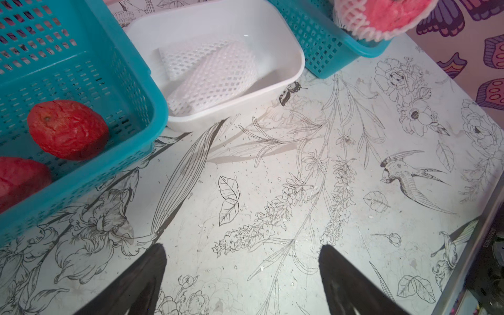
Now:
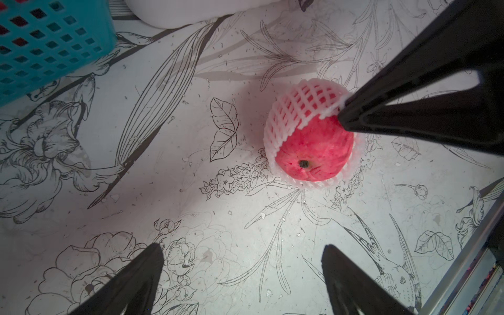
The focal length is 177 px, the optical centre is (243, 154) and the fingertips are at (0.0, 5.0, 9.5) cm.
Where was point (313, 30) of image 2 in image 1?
[291, 118]
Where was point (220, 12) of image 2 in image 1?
[225, 117]
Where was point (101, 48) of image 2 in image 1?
[146, 153]
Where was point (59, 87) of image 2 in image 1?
[115, 179]
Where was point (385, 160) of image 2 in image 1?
[359, 214]
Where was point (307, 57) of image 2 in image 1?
[288, 138]
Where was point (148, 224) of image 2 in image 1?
[173, 280]
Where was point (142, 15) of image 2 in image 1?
[172, 127]
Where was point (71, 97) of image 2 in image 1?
[123, 186]
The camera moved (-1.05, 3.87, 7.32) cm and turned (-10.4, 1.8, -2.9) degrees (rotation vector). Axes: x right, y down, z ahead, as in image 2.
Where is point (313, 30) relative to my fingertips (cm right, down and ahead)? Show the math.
In image 1: (291, 118)
Lens distortion: small, but non-square pixels can throw off triangulation
Depth ~ 23.1 cm
Right of the camera ~ 9.2 cm
Down from the camera ~ -15.3 cm
From the fingertips = (right, down, depth) - fingertips = (9.2, -15.3, 23.1) - (0.0, 5.0, 9.5) = (9.2, -20.3, 13.6) cm
Would the fingertips close on that exact spot? no
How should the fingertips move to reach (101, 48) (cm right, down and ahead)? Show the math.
In image 1: (146, 153)
Lens distortion: small, but non-square pixels can throw off triangulation
Depth ~ 16.2 cm
Right of the camera ~ -13.0 cm
Down from the camera ~ -9.2 cm
From the fingertips = (right, down, depth) - fingertips = (-13.0, -9.2, 16.2) - (0.0, 5.0, 9.5) = (-13.0, -14.2, 6.7) cm
Would the fingertips close on that exact spot? no
